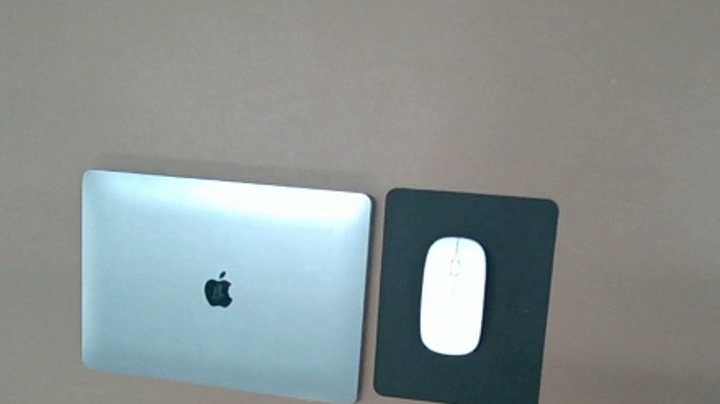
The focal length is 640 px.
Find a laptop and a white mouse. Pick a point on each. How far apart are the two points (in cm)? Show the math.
Laptop: pixel (221, 283), depth ≈ 64.0 cm
White mouse: pixel (454, 267), depth ≈ 60.5 cm
Difference in the image plane ≈ 23.3 cm
Depth difference = 64.0 - 60.5 = 3.5 cm
Total distance = √(difference in the image plane² + depth difference²) = √(23.3² + 3.5²) = 23.6 cm
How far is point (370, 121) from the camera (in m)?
0.604
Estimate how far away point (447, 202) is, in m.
0.604
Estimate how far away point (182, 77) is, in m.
0.624
